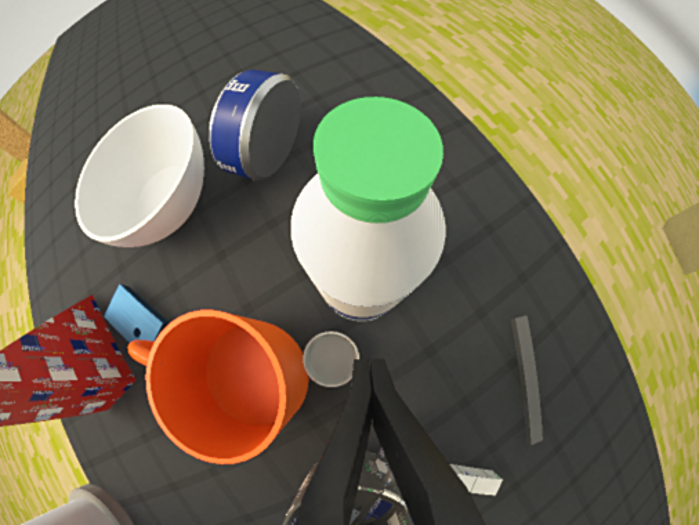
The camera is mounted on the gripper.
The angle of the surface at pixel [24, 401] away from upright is 0 degrees.
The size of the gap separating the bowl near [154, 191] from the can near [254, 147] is 11 millimeters.
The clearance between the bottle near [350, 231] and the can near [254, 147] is 75 millimeters.
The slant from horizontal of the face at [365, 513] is 0 degrees.
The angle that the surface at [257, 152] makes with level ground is 90 degrees.
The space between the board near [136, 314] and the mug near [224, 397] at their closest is 16 millimeters.
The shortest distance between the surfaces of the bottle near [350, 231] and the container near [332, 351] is 12 millimeters.
